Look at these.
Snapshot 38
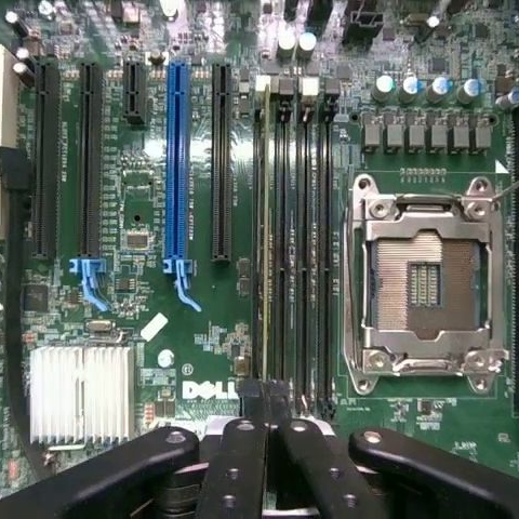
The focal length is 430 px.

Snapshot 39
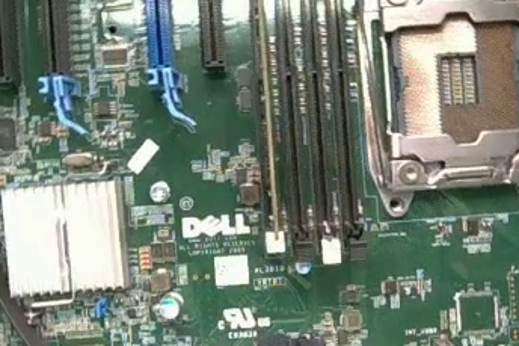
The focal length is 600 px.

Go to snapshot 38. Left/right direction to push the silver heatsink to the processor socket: right.
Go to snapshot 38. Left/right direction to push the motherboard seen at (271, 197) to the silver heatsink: left.
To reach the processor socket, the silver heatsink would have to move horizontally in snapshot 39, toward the right.
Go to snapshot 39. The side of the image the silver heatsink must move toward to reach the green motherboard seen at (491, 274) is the right.
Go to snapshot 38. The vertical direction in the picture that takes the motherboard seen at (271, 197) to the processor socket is down.
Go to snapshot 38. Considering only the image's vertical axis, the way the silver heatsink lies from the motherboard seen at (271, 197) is down.
